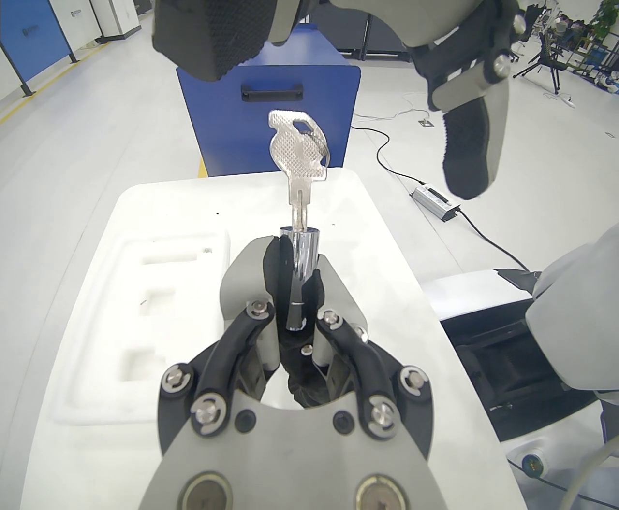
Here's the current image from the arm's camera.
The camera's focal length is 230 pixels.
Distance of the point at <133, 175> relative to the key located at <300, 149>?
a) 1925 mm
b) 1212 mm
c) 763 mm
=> a)
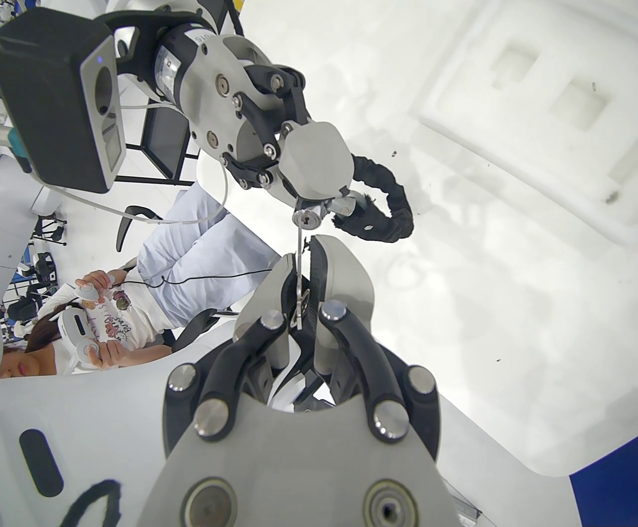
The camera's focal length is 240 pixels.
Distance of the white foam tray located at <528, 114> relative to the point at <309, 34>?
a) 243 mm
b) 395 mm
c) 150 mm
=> b)
